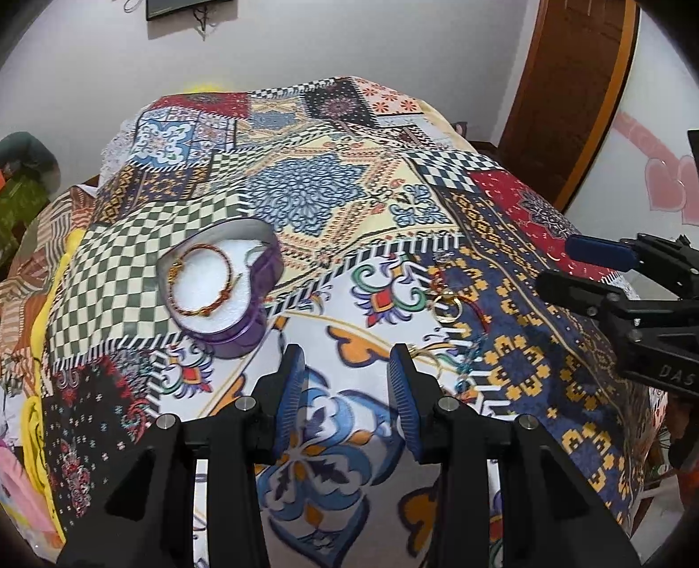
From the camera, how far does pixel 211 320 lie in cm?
15.5

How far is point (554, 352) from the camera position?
0.418 ft

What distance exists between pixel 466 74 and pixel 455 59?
0.498ft

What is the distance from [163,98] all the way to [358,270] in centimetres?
67.9

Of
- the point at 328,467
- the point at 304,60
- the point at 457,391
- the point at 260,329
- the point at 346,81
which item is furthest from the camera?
the point at 304,60

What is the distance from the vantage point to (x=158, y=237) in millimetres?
216

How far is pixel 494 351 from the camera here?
0.14 metres

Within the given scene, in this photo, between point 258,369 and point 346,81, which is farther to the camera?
point 346,81

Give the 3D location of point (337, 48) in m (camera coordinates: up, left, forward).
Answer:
(1.156, 0.056, 0.973)

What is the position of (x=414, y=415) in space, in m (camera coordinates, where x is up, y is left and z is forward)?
(-0.042, -0.021, 0.078)

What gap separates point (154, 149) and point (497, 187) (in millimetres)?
530

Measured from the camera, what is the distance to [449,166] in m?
0.29

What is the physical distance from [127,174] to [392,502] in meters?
0.47

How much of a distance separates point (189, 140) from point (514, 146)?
6.801 feet

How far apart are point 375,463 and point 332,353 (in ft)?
0.20

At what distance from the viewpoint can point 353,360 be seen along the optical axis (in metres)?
0.14

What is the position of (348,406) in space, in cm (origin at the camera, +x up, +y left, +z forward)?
(-5.8, 0.0, 12.2)

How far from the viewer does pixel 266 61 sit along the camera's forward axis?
916mm

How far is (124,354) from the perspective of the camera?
0.494 feet

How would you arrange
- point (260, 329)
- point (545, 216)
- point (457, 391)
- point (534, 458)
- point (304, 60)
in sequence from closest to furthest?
point (534, 458)
point (457, 391)
point (260, 329)
point (545, 216)
point (304, 60)

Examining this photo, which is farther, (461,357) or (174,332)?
(174,332)

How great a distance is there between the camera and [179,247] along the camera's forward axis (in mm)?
183

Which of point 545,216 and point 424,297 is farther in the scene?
point 545,216
